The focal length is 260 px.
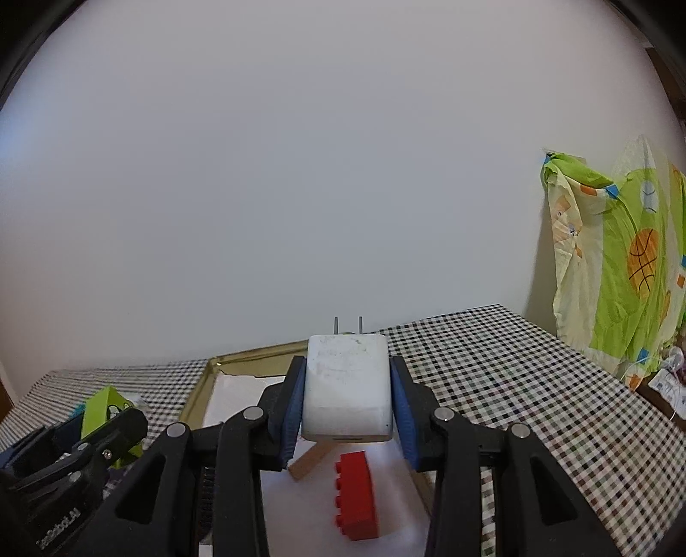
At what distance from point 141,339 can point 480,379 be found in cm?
56.1

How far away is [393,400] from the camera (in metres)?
0.102

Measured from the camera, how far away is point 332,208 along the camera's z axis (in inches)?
14.50

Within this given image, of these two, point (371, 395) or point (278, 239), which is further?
point (278, 239)

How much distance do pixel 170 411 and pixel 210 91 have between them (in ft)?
1.539

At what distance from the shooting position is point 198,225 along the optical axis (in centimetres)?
34.9

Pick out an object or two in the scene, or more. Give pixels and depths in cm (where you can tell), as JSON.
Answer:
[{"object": "red brick", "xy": [356, 497], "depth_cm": 13.1}, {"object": "bright green patterned cloth", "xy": [617, 265]}, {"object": "white charger", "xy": [347, 387], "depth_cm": 10.3}, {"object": "tan wooden stick", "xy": [310, 460], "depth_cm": 18.8}]

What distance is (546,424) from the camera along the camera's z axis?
0.587 ft

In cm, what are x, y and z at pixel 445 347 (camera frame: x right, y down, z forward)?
(14.2, 7.7, 35.4)

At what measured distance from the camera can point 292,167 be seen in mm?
341

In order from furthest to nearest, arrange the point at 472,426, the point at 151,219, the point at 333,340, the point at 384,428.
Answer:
the point at 151,219 > the point at 333,340 > the point at 384,428 > the point at 472,426

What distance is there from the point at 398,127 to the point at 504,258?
0.299 meters

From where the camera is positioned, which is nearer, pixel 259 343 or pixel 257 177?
pixel 257 177

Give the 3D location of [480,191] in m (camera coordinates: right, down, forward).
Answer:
(0.228, -0.173, 0.384)

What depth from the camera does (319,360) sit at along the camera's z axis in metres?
0.111

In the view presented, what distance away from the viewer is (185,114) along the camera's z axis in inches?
11.07

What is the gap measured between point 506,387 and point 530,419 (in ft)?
0.187

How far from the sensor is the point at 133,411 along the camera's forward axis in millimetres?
99
